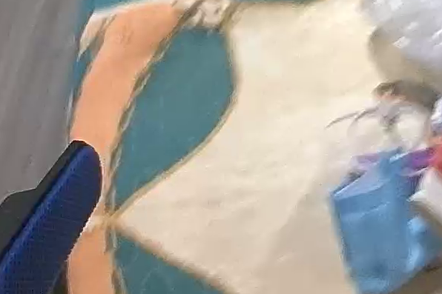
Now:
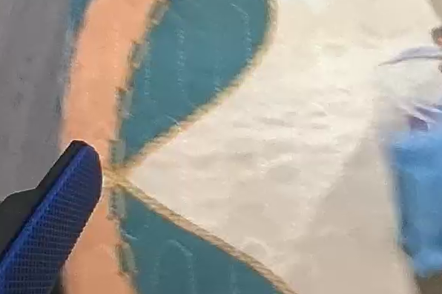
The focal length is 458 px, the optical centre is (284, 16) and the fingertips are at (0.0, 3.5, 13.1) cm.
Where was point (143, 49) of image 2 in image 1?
[130, 113]
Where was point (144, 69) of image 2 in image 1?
[131, 129]
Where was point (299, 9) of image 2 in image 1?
[260, 75]
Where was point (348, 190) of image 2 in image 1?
[299, 226]
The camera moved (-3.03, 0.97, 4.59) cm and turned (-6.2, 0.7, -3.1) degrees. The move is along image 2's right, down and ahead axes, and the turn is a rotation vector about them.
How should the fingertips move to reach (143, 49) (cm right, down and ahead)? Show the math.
In image 1: (130, 113)
Lens distortion: too large to triangulate
Depth by eye ≈ 24.5 cm
Right of the camera ≈ -7.8 cm
Down from the camera ≈ 1.9 cm
From the fingertips = (right, down, depth) − fingertips = (-7.8, 1.9, 24.5) − (0.0, 3.5, 13.1) = (-7.8, -1.6, 11.4) cm
Between the fingers? no
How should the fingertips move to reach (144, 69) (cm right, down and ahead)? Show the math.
In image 1: (131, 129)
Lens distortion: too large to triangulate
Depth by eye ≈ 23.9 cm
Right of the camera ≈ -7.6 cm
Down from the camera ≈ 2.9 cm
From the fingertips = (right, down, depth) − fingertips = (-7.6, 2.9, 23.9) − (0.0, 3.5, 13.1) = (-7.6, -0.6, 10.8) cm
Between the fingers? no
